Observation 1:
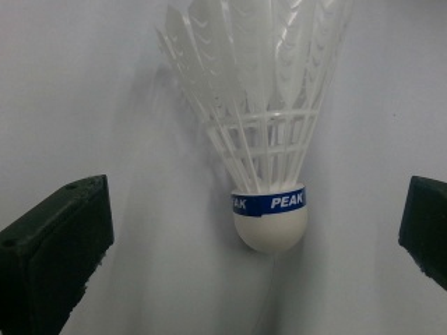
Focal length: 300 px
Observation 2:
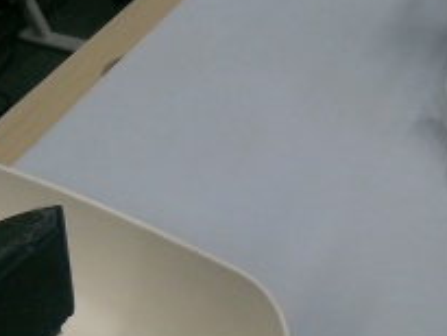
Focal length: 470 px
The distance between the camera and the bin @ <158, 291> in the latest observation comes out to 243 millimeters.
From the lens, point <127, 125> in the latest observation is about 492 millimeters away.
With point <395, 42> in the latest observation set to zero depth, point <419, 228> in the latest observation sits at -149 millimeters.
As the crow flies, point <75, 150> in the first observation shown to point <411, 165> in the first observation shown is 144 millimeters.
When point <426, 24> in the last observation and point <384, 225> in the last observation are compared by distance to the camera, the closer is point <384, 225> in the last observation.
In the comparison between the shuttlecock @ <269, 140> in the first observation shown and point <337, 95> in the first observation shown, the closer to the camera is the shuttlecock @ <269, 140> in the first observation shown.
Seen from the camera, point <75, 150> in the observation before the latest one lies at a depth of 116 millimeters.
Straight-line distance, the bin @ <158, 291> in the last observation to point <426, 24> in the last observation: 419 millimeters.
